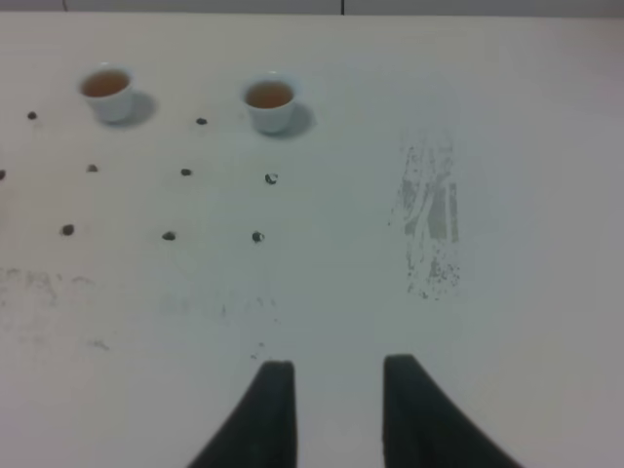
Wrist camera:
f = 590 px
> For this photo, is the spot at pixel (359, 404) or the spot at pixel (213, 28) closer to the camera?
The spot at pixel (359, 404)
> Looking at this photo, what's the depth of the spot at pixel (88, 90)? Report lengths in mm. Roughly is fine.
565mm
> From the camera's point of view, how much farther is the spot at pixel (359, 237) than the spot at pixel (447, 352)? Report lengths in mm. Roughly is fine.
71mm
